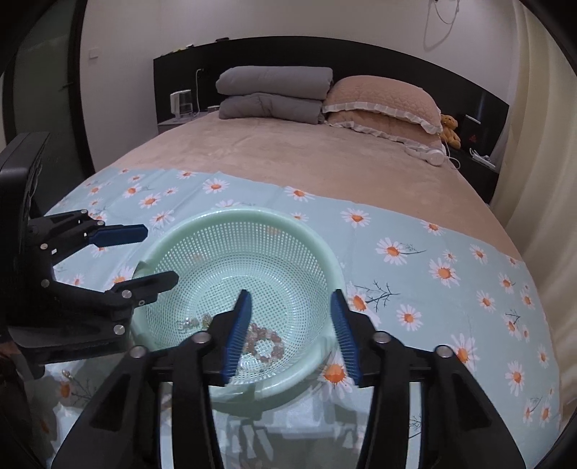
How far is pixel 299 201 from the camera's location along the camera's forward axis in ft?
1.438

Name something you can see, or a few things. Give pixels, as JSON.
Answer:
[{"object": "pink bead bracelet", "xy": [267, 341]}]

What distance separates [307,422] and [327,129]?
43.43 inches

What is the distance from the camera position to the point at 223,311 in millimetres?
247

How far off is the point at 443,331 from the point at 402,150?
0.899m

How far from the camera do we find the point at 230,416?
0.159 metres

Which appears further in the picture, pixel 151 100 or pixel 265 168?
pixel 151 100

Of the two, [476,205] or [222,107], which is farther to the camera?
[222,107]

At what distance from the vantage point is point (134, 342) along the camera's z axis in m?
0.141

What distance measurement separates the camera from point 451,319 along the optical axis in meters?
0.241

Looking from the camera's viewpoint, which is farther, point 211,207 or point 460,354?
point 211,207

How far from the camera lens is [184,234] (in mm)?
239

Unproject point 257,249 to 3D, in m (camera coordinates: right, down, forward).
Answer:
(-0.039, 0.011, 0.288)

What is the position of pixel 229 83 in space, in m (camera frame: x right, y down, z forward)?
(-0.324, -0.873, 0.984)

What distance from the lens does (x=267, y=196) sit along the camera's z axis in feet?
1.438

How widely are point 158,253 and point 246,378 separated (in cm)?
16.1

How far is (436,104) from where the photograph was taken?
1.040 metres

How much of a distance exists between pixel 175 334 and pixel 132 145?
2.078 meters
